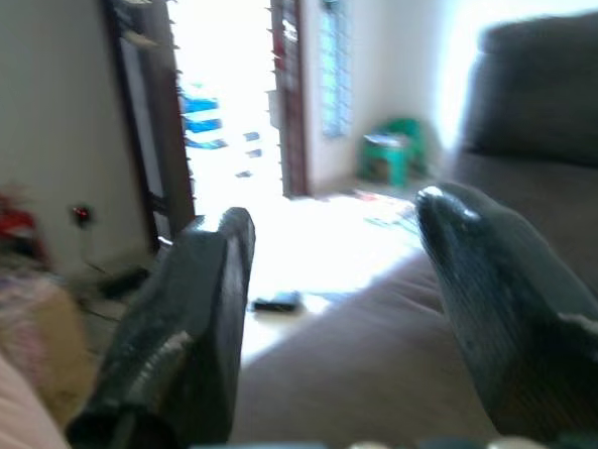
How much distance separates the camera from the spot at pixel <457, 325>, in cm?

roughly 8.5 centimeters

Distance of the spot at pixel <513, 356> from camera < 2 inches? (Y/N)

N

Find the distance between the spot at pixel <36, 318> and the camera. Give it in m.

roughly 0.822 meters

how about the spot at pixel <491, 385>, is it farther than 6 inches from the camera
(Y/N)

N

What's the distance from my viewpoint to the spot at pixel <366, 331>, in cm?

roughly 48.7 centimeters

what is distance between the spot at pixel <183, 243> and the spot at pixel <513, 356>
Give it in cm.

roughly 5.8 centimeters

